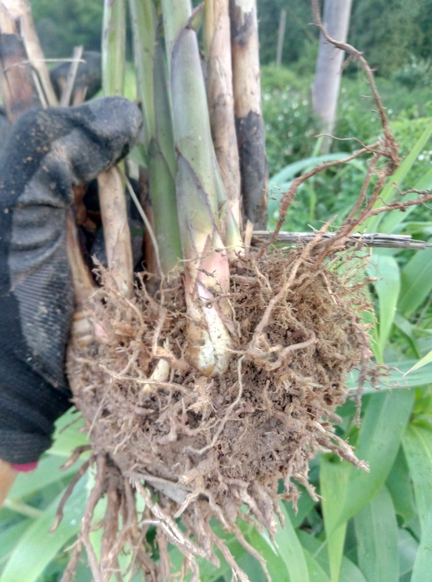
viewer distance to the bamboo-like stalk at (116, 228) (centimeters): 22
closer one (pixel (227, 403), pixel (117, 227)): pixel (227, 403)
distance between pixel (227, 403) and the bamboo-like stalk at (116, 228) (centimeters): 11
